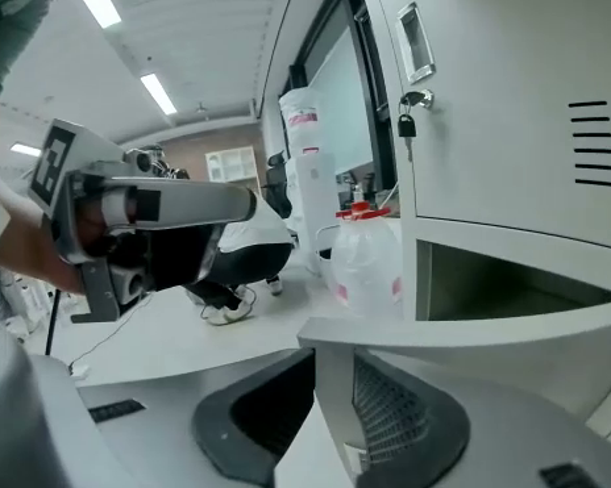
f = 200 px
<question>How far is the key seen at (407, 121) from where the picture was taken (meters)?</question>
<answer>0.179</answer>
<question>Could you tell me how far apart the spot at (283, 171) and the key seen at (407, 121) really are (meters)?</question>
<answer>2.471</answer>
<question>Find the distance between the spot at (294, 338) and the spot at (383, 245). In meters, please.</question>
<answer>0.549</answer>
<question>The spot at (295, 130) is how far from the spot at (422, 132) (meters)?</question>
<answer>1.288</answer>
<question>Which is farther from the spot the photo was taken from, the spot at (283, 171) or the spot at (422, 132)?</question>
<answer>spot at (283, 171)</answer>
